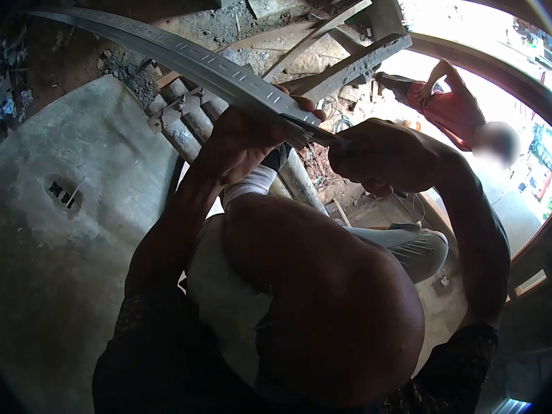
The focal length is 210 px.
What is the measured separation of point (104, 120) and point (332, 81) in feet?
4.303

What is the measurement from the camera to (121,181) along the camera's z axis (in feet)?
3.120

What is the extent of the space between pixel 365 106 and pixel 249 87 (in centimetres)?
225.0

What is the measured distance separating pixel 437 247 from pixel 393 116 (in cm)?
242.5

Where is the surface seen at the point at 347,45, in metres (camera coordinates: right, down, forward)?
(0.249, -0.554, 0.540)

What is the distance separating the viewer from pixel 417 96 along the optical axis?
1.055 m

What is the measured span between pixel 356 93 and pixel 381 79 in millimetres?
483

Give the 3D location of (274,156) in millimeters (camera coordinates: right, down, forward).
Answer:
(-2, -102, 424)

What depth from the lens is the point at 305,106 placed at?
21.9cm

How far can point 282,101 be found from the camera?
0.705ft

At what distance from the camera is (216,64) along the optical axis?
19.8 cm

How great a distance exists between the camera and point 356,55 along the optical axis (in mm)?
445

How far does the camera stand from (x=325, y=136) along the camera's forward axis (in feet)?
0.690

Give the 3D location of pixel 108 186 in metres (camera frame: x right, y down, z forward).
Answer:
(-0.871, -0.103, 0.842)

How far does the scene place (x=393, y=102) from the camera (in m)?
1.986

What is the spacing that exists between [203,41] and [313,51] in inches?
36.45

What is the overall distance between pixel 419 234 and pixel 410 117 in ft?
8.557

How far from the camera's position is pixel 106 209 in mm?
792
